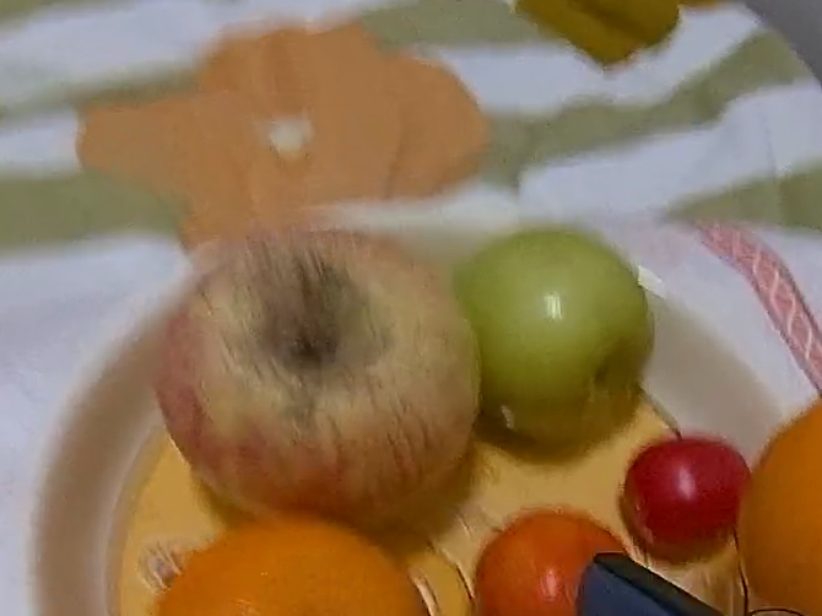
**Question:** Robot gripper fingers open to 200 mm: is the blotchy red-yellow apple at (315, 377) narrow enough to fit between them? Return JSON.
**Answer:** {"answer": true}

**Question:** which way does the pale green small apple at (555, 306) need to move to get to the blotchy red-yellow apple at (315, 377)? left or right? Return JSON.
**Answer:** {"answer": "left"}

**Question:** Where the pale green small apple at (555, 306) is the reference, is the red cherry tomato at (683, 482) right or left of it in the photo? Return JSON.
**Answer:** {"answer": "right"}

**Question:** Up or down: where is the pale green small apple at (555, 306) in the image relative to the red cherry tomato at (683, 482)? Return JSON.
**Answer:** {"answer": "up"}

